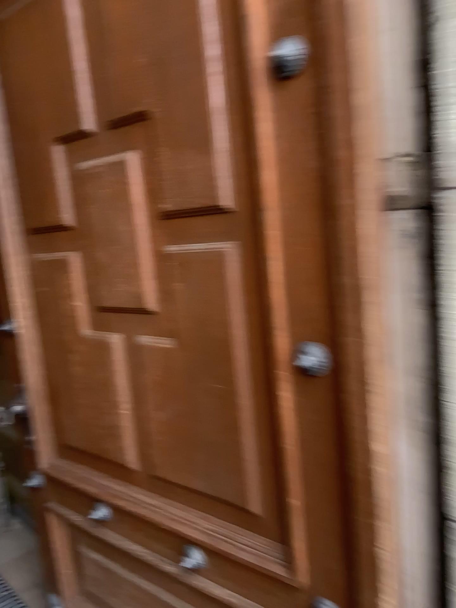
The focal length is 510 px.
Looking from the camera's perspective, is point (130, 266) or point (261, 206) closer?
point (261, 206)

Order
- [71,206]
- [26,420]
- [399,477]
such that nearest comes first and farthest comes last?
1. [399,477]
2. [71,206]
3. [26,420]

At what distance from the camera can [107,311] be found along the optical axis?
1.33 m

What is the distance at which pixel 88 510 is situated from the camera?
1.55 m

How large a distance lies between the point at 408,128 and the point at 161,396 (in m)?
0.80

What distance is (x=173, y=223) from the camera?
112cm

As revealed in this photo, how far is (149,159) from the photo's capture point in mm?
1126

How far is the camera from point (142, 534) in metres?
1.38

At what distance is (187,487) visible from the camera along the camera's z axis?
4.05 feet

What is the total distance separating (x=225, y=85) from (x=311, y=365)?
55cm

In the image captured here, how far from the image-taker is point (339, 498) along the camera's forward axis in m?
0.95

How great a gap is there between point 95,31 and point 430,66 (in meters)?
0.77

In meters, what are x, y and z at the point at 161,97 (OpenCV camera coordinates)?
(-0.14, -0.43, 1.06)

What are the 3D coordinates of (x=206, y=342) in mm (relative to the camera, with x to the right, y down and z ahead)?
(-48, 86, 1104)

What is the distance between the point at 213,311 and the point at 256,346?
121 millimetres

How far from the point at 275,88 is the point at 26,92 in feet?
2.65

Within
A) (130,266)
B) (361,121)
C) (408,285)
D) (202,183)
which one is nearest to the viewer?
(361,121)

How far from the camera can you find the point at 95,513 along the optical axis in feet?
4.98

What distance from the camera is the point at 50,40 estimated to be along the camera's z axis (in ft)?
4.15

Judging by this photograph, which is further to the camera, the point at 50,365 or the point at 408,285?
the point at 50,365

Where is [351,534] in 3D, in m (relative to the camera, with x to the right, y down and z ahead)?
(0.23, 0.43, 0.93)

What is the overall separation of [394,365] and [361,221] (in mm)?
255
